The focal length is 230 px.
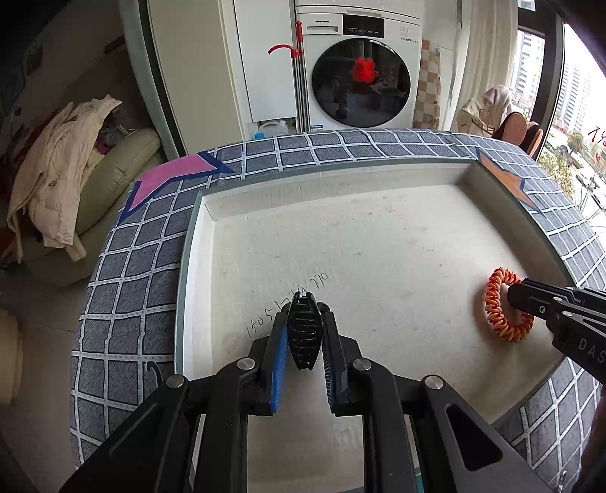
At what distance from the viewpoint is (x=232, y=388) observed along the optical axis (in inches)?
2.44

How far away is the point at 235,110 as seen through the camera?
0.71m

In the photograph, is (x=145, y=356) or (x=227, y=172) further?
(x=227, y=172)

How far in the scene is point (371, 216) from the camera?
0.19 metres

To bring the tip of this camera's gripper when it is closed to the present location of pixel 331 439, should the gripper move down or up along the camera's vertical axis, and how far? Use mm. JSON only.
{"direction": "down", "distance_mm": 60}

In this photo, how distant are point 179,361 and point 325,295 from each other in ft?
0.32

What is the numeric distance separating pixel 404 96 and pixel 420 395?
4.249 ft

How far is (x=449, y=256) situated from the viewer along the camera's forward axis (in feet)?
0.53

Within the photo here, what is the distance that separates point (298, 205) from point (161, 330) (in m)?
0.15

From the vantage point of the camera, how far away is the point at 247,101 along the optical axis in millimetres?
927

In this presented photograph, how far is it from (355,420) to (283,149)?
29.1cm

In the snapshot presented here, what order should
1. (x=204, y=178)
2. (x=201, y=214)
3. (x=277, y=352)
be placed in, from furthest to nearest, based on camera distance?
1. (x=204, y=178)
2. (x=201, y=214)
3. (x=277, y=352)

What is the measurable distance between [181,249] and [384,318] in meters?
0.17

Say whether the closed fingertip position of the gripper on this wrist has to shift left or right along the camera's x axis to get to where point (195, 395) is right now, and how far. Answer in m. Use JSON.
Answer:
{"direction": "left", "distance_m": 0.037}

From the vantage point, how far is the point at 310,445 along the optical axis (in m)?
0.09

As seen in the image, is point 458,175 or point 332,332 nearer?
point 332,332

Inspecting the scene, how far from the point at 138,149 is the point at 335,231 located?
841 millimetres

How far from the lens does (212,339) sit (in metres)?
0.14

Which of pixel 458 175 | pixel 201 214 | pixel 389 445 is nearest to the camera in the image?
pixel 389 445

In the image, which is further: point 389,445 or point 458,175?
point 458,175

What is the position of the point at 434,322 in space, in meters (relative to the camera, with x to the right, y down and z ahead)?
(0.083, 0.041, 0.130)

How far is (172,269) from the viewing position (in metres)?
0.17

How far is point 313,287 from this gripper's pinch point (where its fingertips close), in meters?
0.03

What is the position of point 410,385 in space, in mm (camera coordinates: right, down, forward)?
(36, 43, 66)

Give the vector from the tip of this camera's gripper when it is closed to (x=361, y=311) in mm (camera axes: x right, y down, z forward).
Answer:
(35, -3, 9)

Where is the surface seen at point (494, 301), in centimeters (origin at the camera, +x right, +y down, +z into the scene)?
(12.9, 2.9, 11.9)

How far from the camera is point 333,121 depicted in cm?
102.0
